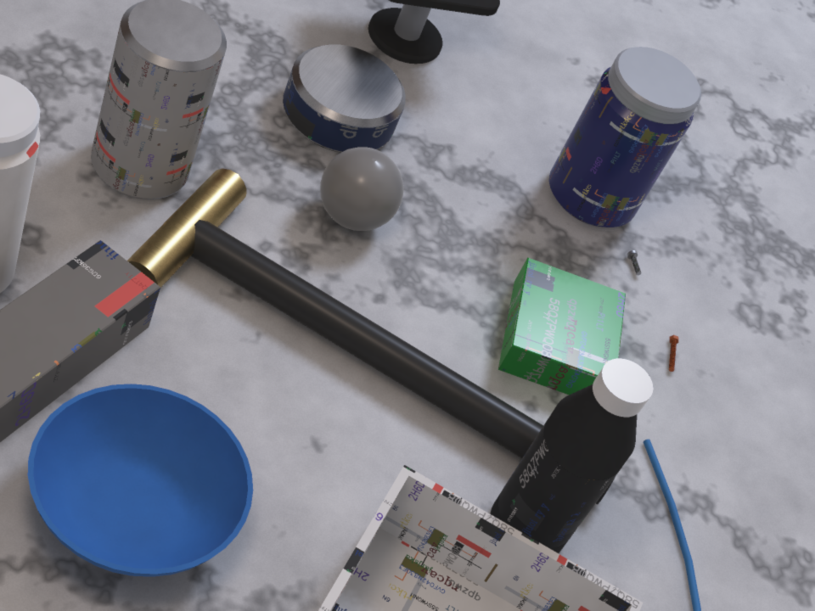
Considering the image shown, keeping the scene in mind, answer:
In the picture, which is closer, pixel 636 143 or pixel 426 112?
pixel 636 143

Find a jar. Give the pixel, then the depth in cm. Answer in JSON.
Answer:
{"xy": [625, 137], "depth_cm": 106.8}

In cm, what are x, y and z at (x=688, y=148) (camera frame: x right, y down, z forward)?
(22.5, -12.6, 123.4)

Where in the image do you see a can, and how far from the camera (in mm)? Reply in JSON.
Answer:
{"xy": [343, 98], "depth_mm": 1087}

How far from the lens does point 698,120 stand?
126.3 cm

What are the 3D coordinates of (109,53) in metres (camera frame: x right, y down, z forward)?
(-0.212, -0.179, 1.094)

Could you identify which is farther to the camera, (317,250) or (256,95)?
(256,95)

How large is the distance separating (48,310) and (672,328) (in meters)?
0.448

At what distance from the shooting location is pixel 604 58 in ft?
4.190

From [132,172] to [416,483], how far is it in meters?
0.290

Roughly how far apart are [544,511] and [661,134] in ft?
1.018

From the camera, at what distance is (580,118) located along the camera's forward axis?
110.5 centimetres

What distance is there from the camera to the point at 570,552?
93.6 centimetres

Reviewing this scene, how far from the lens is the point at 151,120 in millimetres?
956

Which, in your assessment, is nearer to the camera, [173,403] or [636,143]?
[173,403]

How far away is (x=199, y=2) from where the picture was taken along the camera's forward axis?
116.1 centimetres

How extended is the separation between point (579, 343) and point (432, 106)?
0.252 meters

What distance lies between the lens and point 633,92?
1.050 m

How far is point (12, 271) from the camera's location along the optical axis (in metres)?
0.919
